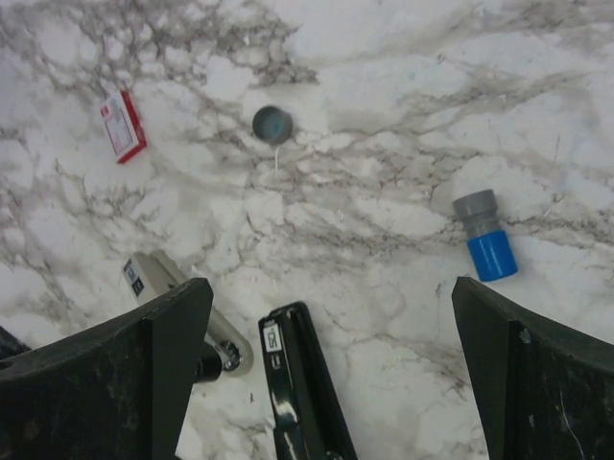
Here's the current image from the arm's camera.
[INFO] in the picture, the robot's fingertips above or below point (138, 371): above
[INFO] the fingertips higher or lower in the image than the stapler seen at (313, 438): higher
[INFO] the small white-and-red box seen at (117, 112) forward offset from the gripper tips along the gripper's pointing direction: 29 cm
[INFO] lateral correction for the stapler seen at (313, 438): left
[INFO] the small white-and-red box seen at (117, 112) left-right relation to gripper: left
